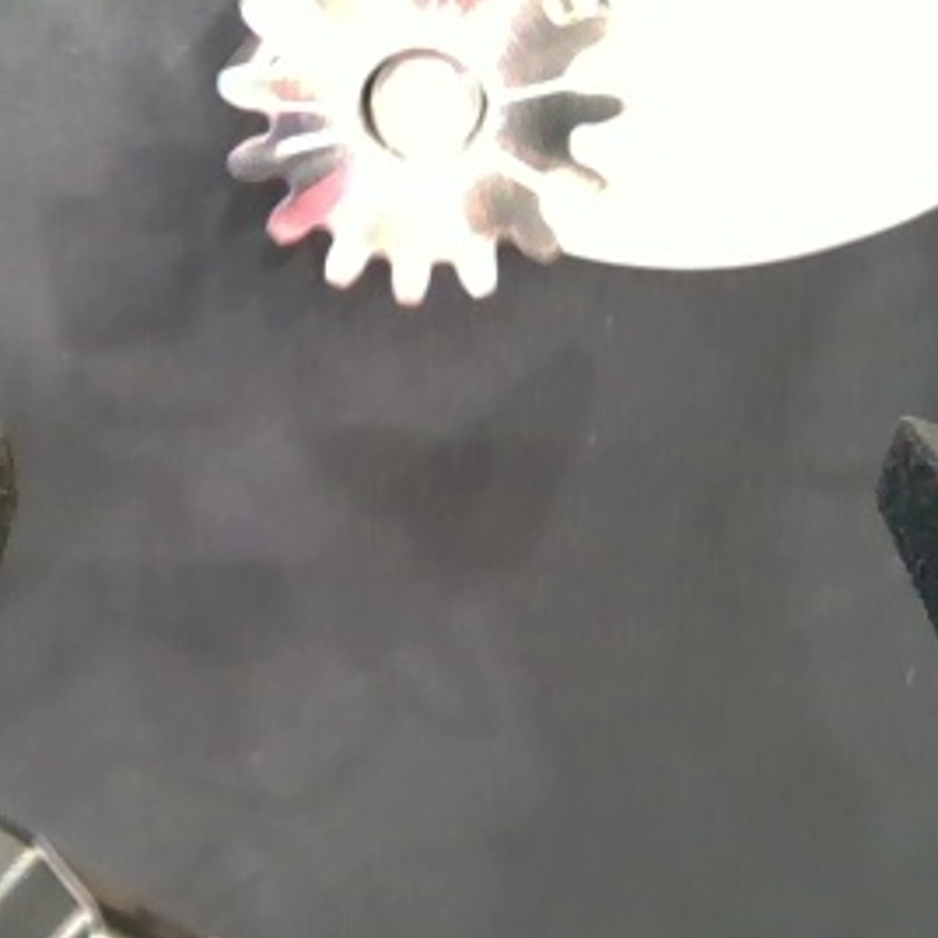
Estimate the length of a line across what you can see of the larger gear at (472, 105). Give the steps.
Real size ≈ 4.9 cm
Endpoints: (262, 129), (596, 91)
Apparent size = √((596 − 262)² + (129 − 91)²) = 336 px
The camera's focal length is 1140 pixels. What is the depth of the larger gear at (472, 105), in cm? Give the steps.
Depth = focal length × real size ÷ apparent size = 1140 × 4.9 ÷ 336 = 16.6 cm
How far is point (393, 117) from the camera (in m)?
0.167
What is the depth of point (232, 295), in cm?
19.9
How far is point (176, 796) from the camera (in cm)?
27.6
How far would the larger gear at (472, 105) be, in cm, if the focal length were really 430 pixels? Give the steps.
Depth = focal length × real size ÷ apparent size = 430 × 4.9 ÷ 336 = 6.3 cm
